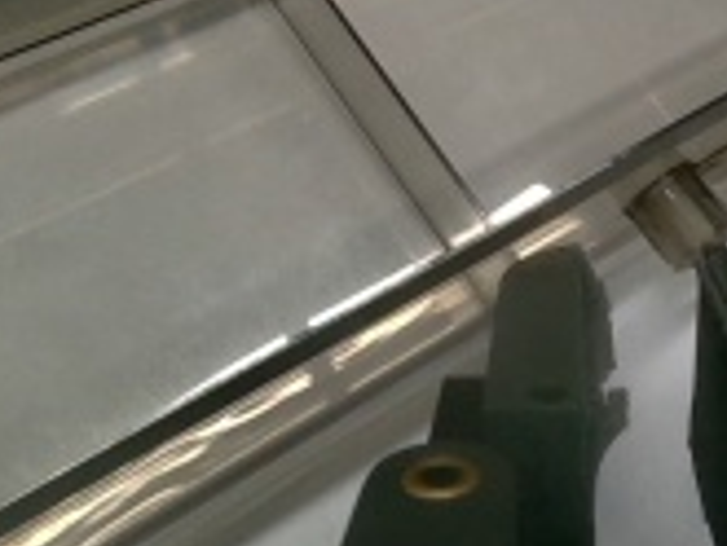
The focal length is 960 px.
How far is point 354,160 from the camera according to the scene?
0.138m

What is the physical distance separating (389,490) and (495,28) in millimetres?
97

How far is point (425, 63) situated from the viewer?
145mm

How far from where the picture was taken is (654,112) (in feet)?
0.467

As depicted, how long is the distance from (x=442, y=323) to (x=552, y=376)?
0.170ft

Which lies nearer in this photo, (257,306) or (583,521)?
(583,521)

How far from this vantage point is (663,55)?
0.481 feet

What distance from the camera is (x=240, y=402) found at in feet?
0.315

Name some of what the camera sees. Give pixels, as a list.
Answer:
- small clear latch (680, 209)
- organizer box (279, 336)

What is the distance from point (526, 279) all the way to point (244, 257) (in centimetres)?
5.2

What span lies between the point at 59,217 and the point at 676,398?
0.085 m

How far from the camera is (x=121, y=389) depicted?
12.5 cm

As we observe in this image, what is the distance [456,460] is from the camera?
70 millimetres

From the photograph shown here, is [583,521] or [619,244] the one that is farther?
[619,244]

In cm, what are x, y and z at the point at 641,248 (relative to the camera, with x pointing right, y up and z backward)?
(4.0, 0.3, -13.3)

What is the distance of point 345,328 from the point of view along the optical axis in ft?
0.288

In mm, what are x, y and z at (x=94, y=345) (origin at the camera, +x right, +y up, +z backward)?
(-32, -9, -127)

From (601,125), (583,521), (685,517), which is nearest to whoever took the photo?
(583,521)
